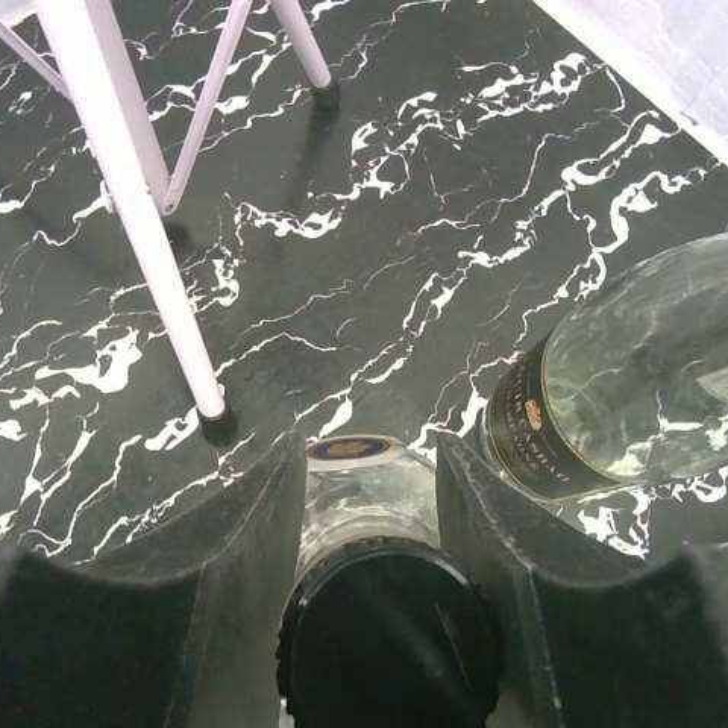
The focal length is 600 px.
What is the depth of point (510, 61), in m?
0.440
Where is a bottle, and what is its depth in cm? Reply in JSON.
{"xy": [702, 352], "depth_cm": 17.8}
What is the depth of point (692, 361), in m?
0.182
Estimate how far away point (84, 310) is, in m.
0.342
